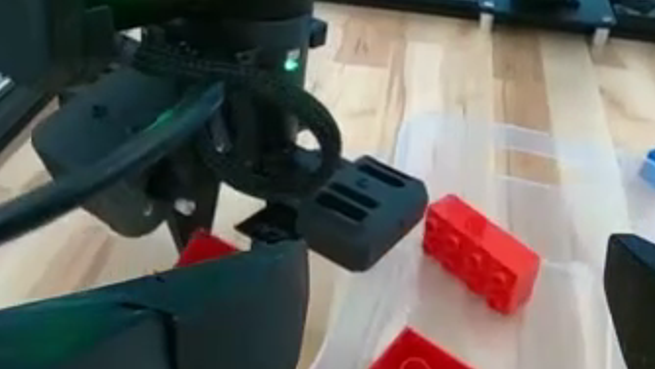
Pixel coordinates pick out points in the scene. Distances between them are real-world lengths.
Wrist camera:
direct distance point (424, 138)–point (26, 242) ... 0.254 meters
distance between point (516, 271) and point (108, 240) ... 0.223 meters
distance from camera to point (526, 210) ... 0.391 meters
